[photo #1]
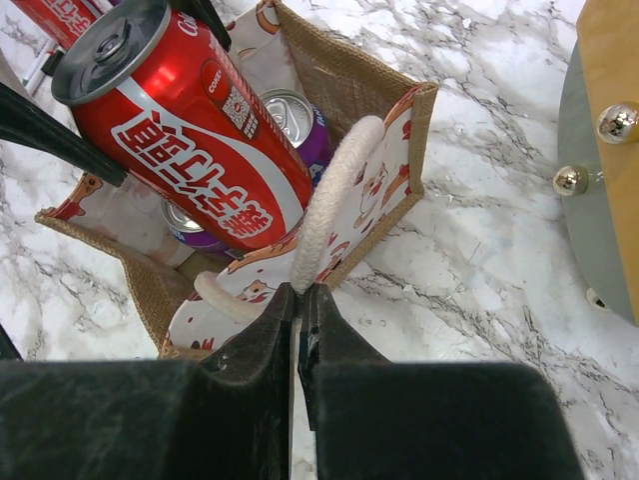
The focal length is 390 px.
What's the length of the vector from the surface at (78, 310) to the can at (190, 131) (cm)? They're about 33.5cm apart.
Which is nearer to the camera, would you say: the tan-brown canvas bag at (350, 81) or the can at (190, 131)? The can is nearer the lens.
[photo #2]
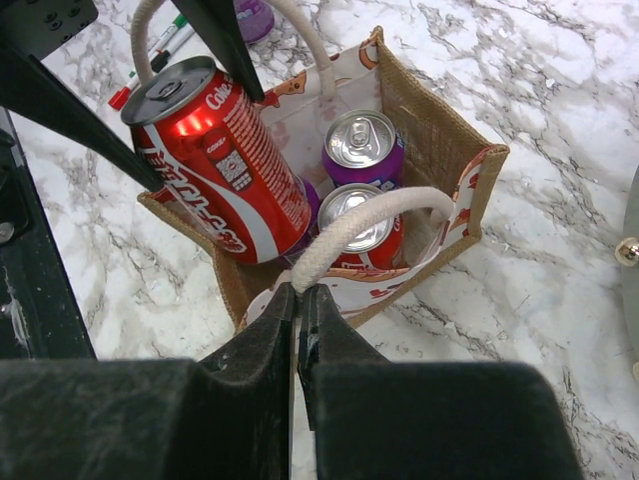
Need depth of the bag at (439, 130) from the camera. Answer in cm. Roughly 27.9cm.
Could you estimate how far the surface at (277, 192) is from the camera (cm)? 22.0cm, roughly.
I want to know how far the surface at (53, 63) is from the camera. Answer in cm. The camera is 59.9cm from the surface at (53, 63).
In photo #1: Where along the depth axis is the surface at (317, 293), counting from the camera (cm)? Estimated at 12.8cm.
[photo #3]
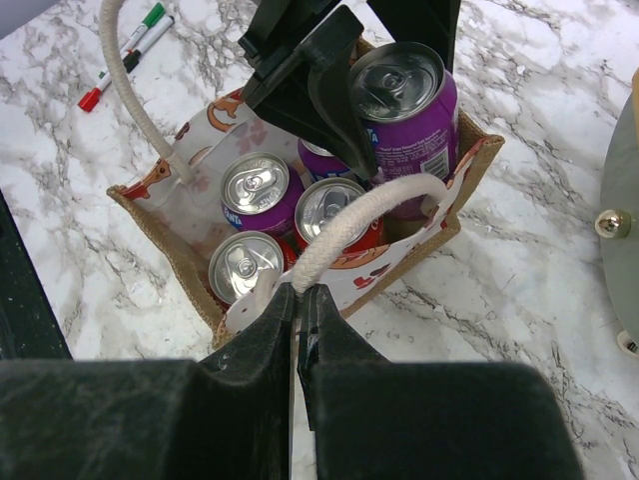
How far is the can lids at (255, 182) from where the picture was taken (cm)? It's roughly 29.2cm from the lens.
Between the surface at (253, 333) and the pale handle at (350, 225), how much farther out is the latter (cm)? It's 4.0cm deeper.
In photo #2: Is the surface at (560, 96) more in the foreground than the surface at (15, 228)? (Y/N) Y
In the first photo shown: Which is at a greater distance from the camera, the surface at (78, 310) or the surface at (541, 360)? the surface at (78, 310)
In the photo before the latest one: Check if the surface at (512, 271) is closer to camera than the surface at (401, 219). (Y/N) N
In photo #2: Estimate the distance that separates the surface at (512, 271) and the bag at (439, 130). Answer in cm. My estimate is 15.6cm.
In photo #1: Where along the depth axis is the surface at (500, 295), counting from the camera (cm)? Its depth is about 32.4cm.
